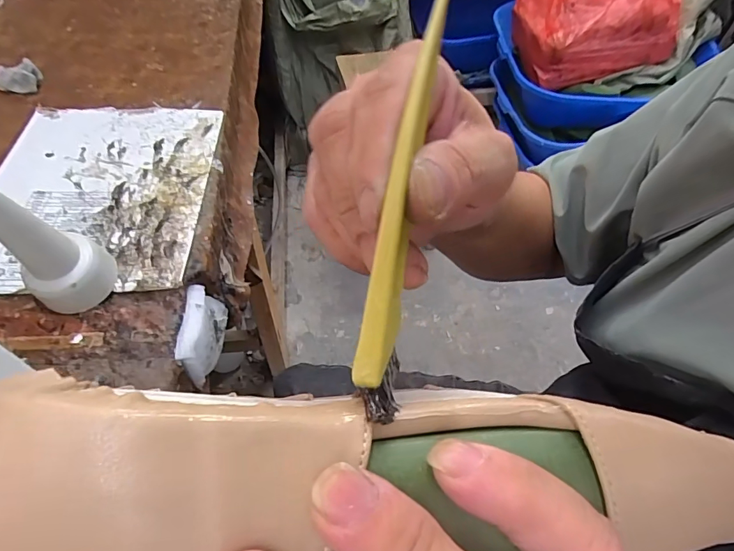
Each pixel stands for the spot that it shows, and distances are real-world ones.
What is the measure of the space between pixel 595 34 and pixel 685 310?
1.169 m

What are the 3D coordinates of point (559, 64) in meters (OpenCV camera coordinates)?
(0.484, -0.524, 1.184)

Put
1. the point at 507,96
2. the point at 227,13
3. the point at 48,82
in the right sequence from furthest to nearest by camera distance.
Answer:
the point at 507,96 > the point at 227,13 > the point at 48,82

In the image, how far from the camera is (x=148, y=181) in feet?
1.731

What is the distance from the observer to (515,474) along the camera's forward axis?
10.5 cm

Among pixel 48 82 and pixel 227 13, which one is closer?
pixel 48 82

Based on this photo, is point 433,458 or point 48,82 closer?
point 433,458

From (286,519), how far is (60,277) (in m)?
0.386

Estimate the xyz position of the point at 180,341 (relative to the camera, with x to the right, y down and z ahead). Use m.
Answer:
(-0.170, 0.061, 0.413)

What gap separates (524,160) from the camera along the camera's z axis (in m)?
1.406

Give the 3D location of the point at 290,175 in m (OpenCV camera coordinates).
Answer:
(-0.256, -0.326, 1.537)

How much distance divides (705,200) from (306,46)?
131.2 cm

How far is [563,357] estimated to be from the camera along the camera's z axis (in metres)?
1.197

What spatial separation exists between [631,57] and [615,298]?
123.9 centimetres

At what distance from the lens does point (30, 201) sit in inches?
19.76

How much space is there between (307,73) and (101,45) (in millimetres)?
765

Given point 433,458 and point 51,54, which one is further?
point 51,54

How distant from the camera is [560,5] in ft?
3.712

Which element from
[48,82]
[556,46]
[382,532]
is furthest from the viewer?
[556,46]

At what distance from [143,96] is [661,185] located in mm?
632

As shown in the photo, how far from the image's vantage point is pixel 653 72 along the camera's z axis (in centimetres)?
126.8

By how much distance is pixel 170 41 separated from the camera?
28.44 inches

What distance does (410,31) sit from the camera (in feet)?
4.774
